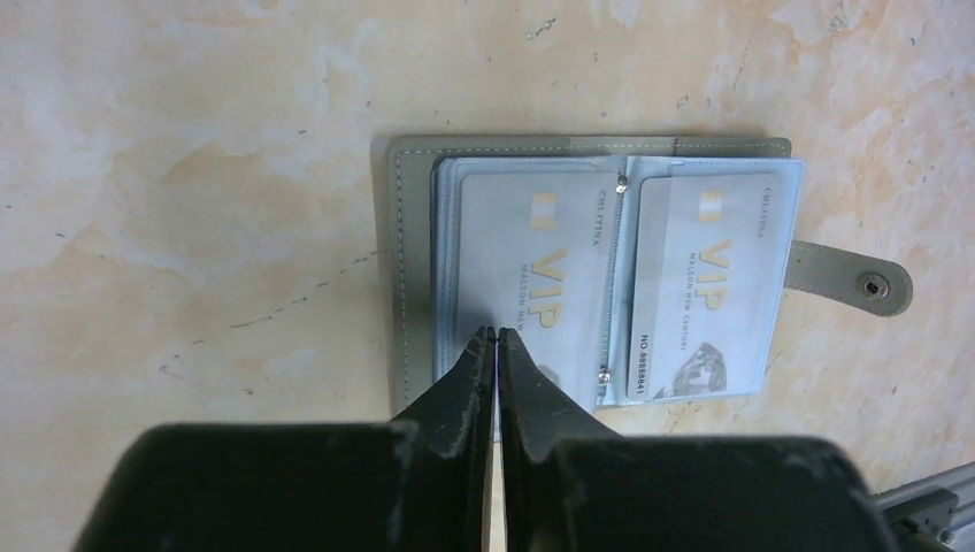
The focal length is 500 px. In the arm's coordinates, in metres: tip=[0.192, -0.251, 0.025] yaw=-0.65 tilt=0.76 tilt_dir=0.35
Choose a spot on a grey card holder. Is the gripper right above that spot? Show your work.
Grey card holder: at (861, 281)
Spot straight below the gripper: (474, 325)
Error right in the picture ~ 0.124 m
Error up in the picture ~ 0.012 m
Picture right, in the arm's axes = (cos(yaw), sin(yaw)) = (cos(-0.65), sin(-0.65)) = (0.796, -0.605)
Picture up, in the arm's axes = (-sin(yaw), cos(yaw)) = (0.605, 0.796)
Move = error right * picture right + error up * picture up = 0.124 * (0.796, -0.605) + 0.012 * (0.605, 0.796) = (0.106, -0.065) m
Target = tip + move = (0.192, -0.251) + (0.106, -0.065) = (0.298, -0.316) m
Distance to move = sqrt(0.106**2 + (-0.065)**2) = 0.124 m
Lined up (within 0.02 m)? 0.124 >= 0.02, so no
